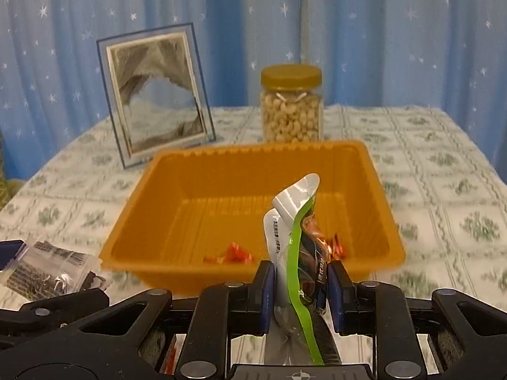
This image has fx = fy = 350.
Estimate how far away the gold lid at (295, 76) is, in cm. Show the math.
True span ≈ 9.0 cm
Endpoints: (260, 78), (321, 76)
Span in pixels = √((321 - 260)² + (78 - 76)²) = 61 px
Depth = focal length × true span / span in pixels = 350 × 9.0 / 61 = 51.6 cm
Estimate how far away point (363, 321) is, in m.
0.091
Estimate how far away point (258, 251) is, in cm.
37.3
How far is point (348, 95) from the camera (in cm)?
82.8
